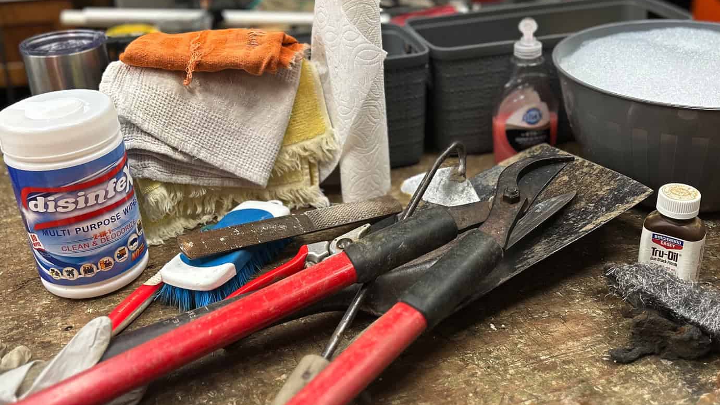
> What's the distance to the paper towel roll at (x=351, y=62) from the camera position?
about 0.959 m
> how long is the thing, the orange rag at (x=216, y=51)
about 0.186 m
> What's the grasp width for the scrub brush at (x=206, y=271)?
about 0.056 m
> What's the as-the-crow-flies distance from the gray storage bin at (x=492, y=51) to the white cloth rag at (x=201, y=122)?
about 0.342 m
